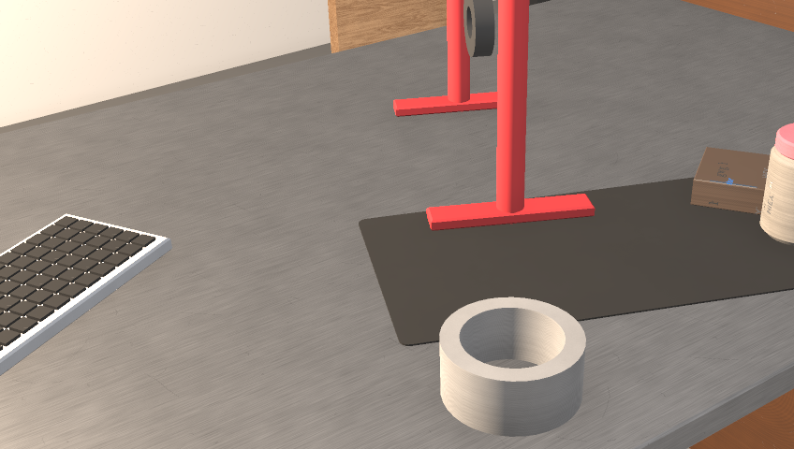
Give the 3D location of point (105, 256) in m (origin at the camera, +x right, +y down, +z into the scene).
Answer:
(-0.265, 0.029, 0.905)

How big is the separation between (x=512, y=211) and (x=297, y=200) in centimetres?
22.6

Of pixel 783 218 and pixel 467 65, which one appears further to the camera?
pixel 467 65

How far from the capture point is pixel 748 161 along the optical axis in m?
1.000

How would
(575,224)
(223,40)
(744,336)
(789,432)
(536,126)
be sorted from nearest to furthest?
1. (744,336)
2. (575,224)
3. (536,126)
4. (789,432)
5. (223,40)

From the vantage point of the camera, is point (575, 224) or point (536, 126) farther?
point (536, 126)

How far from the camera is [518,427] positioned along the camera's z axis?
2.267 ft

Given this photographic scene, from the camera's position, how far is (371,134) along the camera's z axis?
46.10 inches

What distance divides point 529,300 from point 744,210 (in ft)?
1.048

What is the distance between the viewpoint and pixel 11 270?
89.0cm

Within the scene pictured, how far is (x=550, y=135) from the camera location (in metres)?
1.149

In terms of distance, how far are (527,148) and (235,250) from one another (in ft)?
1.198

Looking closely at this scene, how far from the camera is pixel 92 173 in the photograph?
3.625 feet

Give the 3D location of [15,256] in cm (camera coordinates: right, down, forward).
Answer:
(-34.9, 3.0, 91.2)

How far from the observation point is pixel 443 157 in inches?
43.54

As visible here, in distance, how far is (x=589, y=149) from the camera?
1.110 m

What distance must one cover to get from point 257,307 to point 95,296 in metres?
0.141

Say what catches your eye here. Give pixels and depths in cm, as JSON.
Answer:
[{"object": "box", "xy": [730, 181], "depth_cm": 96.4}]
